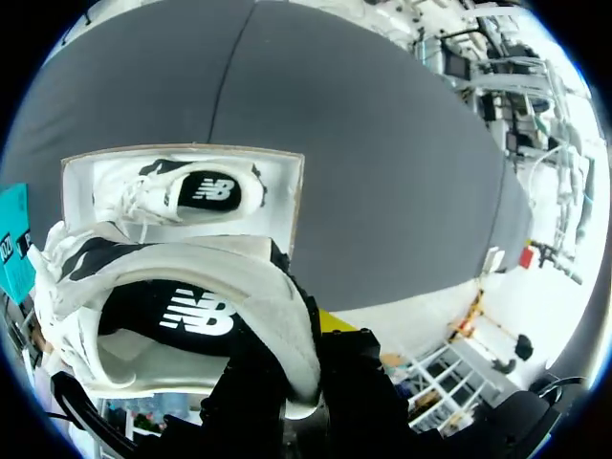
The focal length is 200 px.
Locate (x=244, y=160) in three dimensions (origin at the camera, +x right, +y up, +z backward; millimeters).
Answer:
(-73, 87, -216)

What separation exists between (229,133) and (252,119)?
1.76 inches

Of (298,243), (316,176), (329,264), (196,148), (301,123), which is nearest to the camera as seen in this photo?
(196,148)

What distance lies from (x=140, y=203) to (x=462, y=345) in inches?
196.69

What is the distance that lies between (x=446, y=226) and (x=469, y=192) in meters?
0.186

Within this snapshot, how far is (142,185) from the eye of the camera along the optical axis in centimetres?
17.6

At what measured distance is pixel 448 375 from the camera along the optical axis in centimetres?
254.5

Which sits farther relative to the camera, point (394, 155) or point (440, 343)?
point (440, 343)

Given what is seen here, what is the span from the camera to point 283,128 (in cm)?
30.0

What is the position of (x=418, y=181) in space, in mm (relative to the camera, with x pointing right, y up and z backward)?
(272, 131, -428)

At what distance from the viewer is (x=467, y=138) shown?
45.1 centimetres

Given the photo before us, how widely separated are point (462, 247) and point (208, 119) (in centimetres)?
86.4

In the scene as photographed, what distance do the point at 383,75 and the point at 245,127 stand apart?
1.046 feet

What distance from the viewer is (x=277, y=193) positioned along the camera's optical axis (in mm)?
248

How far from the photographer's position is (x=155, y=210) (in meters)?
0.188

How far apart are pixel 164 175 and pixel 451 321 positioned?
4.305 meters

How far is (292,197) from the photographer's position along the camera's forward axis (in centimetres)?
24.7

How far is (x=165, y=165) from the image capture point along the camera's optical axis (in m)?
0.186

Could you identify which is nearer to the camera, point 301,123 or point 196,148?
point 196,148

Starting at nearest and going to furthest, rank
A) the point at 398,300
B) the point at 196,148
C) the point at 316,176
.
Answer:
the point at 196,148 → the point at 316,176 → the point at 398,300

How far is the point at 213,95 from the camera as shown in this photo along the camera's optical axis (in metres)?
0.242

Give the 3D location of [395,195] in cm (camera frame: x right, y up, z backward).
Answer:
(19.9, 8.8, -41.7)
